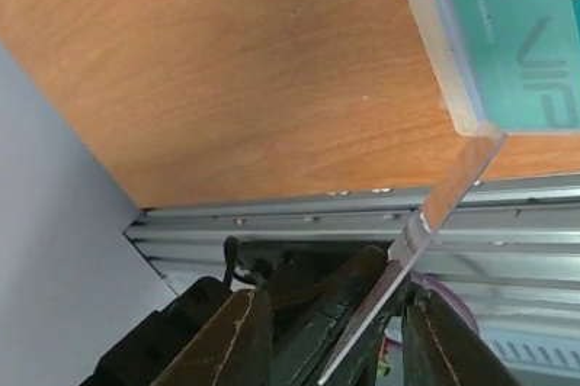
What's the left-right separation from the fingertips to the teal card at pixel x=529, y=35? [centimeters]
Right: 7.8 cm
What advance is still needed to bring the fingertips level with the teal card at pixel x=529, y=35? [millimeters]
154 mm
